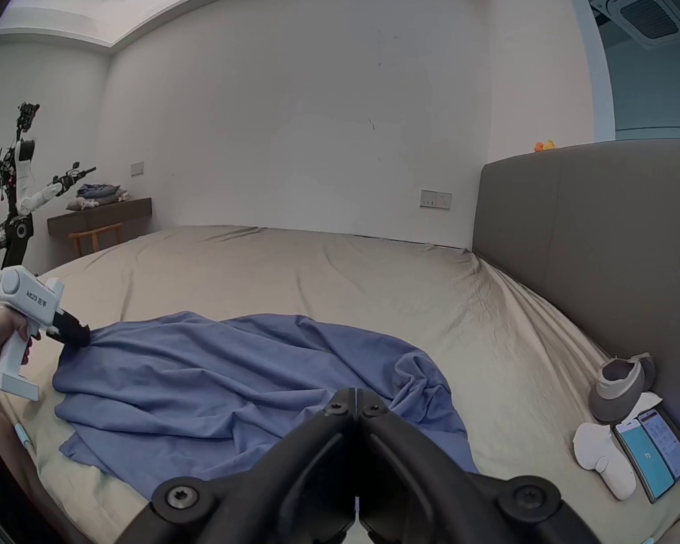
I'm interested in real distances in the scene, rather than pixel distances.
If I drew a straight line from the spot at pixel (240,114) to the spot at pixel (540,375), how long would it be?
approx. 5.9 ft

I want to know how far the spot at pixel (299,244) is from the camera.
approx. 3.7 ft

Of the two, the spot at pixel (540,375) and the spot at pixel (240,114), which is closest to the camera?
the spot at pixel (540,375)

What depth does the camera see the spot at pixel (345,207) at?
approx. 4.6 ft

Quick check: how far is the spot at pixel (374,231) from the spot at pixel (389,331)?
approx. 3.3 ft

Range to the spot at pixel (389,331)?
approx. 1.5 ft

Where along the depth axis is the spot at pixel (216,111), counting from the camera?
approx. 4.3 ft

